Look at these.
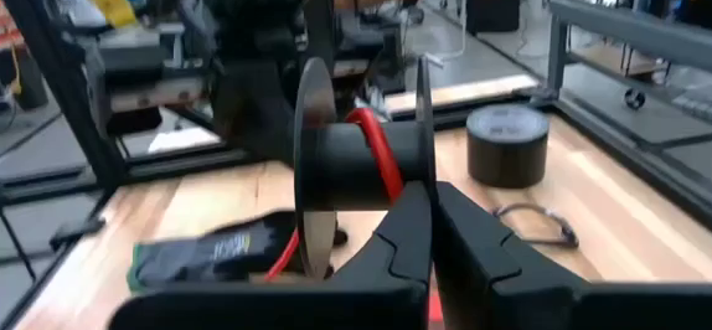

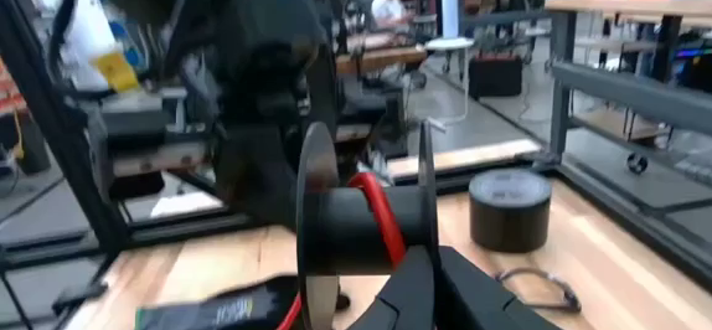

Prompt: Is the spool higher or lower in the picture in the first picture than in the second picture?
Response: higher

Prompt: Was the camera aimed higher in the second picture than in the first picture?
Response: yes

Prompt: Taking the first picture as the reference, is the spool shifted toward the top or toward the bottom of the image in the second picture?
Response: toward the bottom

